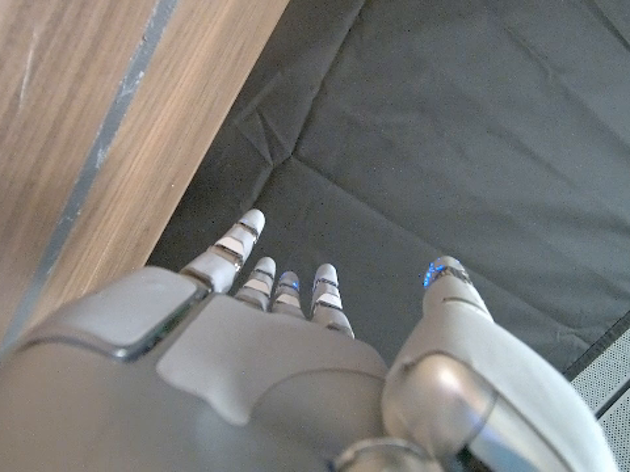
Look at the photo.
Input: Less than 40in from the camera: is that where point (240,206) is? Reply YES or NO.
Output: YES.
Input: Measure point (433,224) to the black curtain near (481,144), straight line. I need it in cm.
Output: 13.6cm.
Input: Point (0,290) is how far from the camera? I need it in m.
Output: 0.172m.
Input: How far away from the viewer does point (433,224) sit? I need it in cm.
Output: 50.9cm.
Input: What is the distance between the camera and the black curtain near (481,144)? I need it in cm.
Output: 47.3cm.
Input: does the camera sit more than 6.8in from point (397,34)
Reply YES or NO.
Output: YES.
